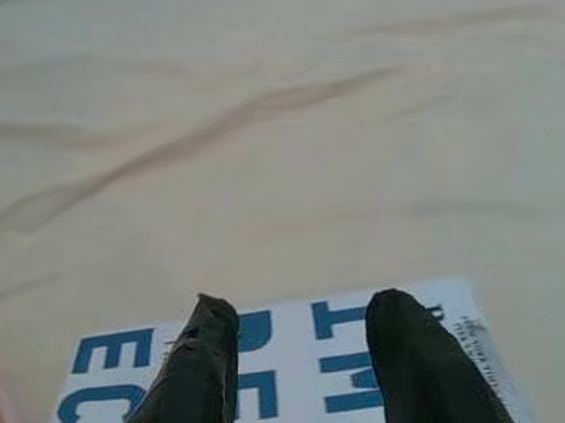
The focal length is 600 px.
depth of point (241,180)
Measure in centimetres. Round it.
40 centimetres
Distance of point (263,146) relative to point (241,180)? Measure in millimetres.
37 millimetres
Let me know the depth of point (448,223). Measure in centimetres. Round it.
33 centimetres
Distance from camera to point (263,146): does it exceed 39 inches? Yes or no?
no
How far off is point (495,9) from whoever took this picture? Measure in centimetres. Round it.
52 centimetres
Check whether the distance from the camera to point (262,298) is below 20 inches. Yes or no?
yes
